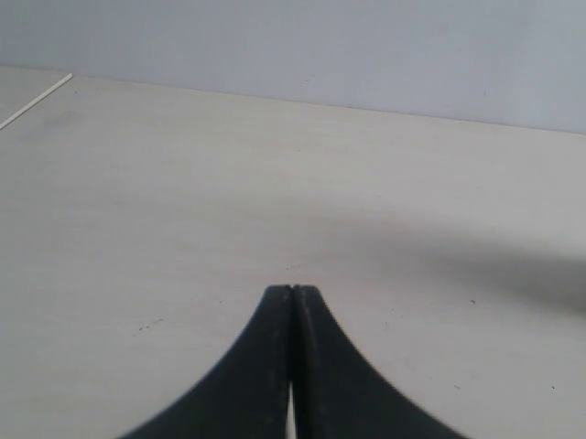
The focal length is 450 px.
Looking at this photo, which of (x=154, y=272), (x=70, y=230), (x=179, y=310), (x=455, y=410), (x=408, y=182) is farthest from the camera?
(x=408, y=182)

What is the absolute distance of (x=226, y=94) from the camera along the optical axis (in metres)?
0.674

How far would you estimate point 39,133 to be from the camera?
535 millimetres

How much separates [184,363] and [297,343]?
23.1 cm

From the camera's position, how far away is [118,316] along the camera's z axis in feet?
1.078

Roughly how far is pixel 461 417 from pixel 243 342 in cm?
25.6

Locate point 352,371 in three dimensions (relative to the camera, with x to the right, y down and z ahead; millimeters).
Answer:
(11, 29, 77)

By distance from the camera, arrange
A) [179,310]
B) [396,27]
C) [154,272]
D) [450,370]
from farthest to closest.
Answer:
[396,27], [154,272], [179,310], [450,370]

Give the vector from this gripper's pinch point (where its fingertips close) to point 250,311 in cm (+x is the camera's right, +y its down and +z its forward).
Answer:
(-3.3, 5.3, 22.3)

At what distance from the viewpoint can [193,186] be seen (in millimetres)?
471

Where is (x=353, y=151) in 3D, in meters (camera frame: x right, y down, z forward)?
(0.078, -0.060, 0.563)

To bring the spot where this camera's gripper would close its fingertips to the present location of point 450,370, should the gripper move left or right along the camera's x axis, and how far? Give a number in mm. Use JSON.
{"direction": "right", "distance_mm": 108}

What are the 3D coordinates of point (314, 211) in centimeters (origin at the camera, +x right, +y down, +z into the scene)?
(2.3, 1.3, 45.1)

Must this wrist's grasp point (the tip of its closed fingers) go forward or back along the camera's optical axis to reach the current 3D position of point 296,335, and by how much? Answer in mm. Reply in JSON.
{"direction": "back", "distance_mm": 23}

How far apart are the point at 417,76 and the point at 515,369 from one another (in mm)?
431

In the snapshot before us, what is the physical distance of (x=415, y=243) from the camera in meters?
0.424

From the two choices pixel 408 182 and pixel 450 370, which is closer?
pixel 450 370

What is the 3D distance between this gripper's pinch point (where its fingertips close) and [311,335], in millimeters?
30

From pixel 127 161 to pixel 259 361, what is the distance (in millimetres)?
461

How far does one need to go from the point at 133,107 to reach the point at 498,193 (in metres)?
0.472

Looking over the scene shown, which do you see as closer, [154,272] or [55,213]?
[154,272]

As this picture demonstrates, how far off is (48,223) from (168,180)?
11.9 centimetres

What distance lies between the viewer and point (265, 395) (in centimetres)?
6.9

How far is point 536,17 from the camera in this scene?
577 mm

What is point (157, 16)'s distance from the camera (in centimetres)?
61.9

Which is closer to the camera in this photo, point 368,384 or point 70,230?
point 368,384

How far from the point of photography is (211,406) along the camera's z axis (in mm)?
65
